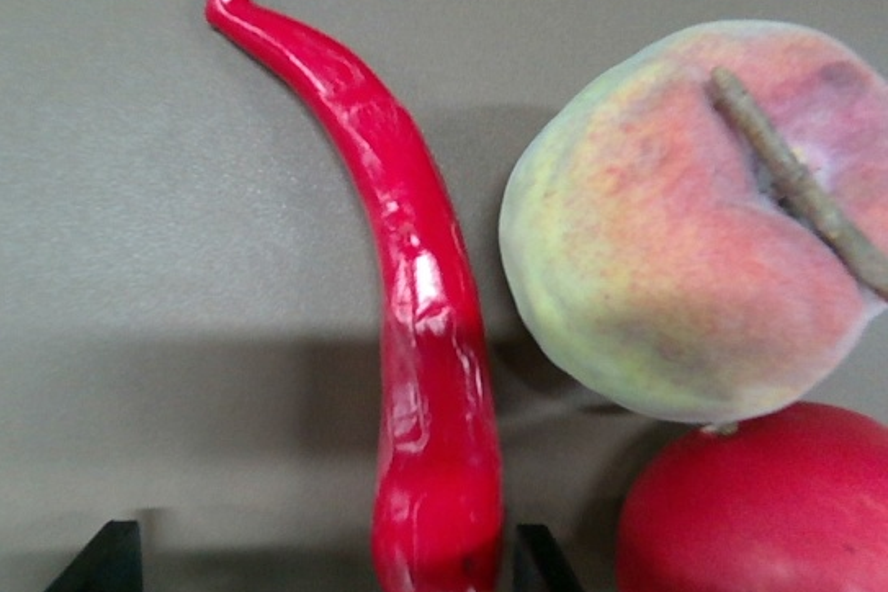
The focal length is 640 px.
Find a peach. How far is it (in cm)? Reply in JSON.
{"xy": [671, 285], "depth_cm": 10.8}
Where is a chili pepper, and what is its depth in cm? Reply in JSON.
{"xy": [439, 484], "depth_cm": 13.5}
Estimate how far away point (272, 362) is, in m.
0.158
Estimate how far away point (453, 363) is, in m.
0.139
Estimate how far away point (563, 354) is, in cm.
12.8
